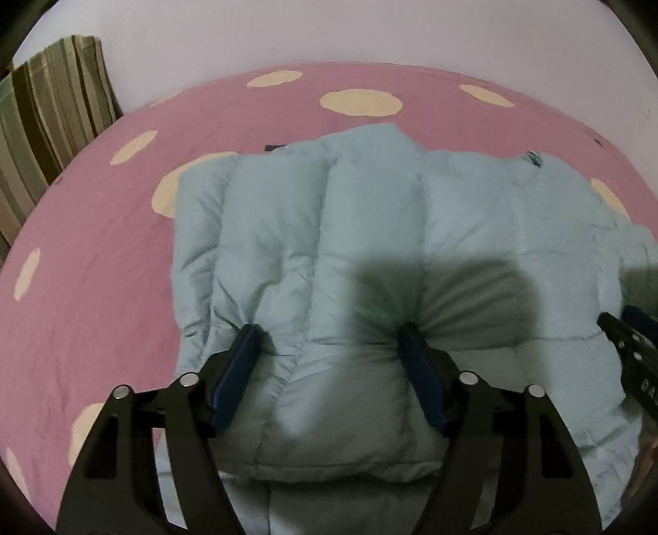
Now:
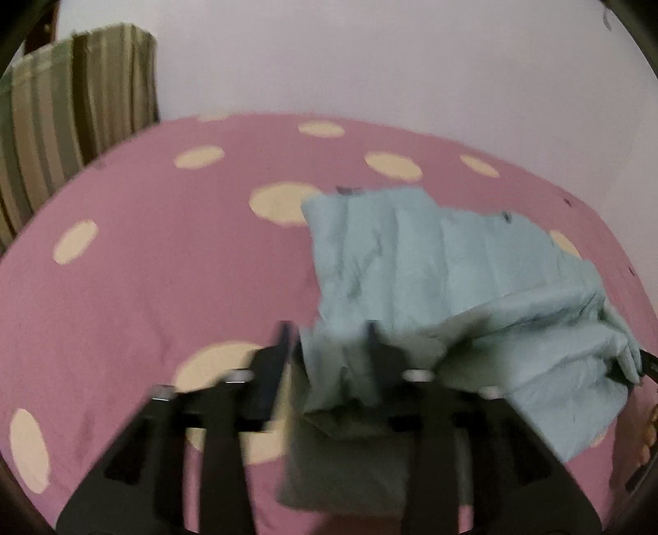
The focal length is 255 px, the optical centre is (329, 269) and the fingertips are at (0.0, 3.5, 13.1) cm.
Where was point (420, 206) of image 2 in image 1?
[384, 154]
